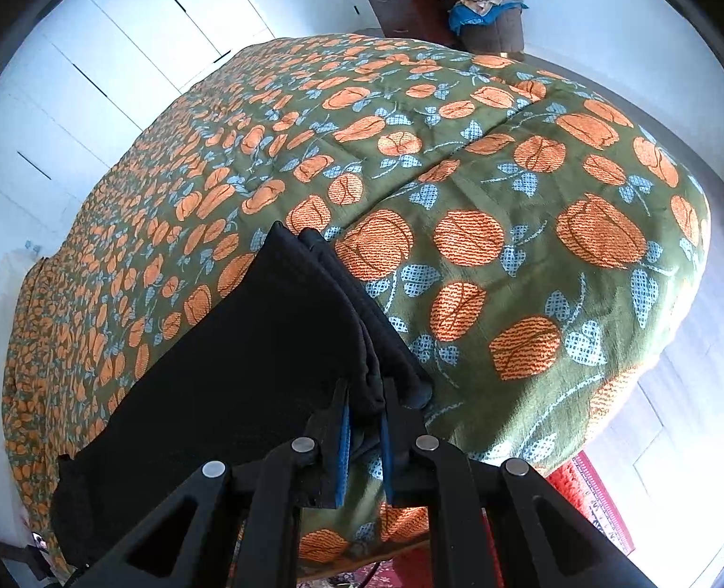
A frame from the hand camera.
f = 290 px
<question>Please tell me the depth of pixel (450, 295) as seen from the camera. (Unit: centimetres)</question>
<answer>13.3 cm</answer>
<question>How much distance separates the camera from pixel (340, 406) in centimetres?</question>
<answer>9.4 cm</answer>
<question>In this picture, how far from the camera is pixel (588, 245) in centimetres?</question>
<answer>10.6 cm</answer>
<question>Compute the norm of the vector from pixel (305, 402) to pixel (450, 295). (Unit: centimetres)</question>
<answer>8.6 cm</answer>
